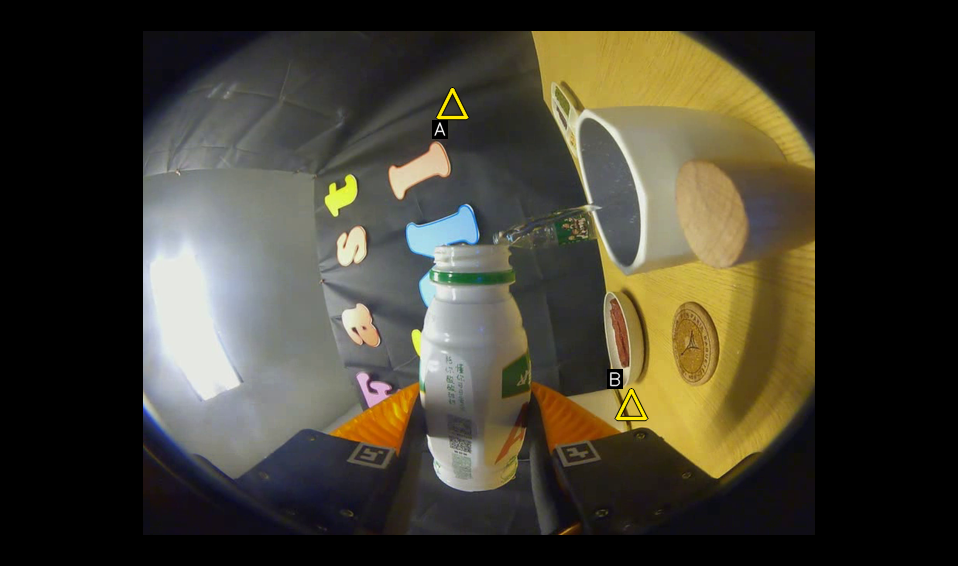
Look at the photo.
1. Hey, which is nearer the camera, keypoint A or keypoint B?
keypoint B
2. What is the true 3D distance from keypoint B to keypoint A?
1155 mm
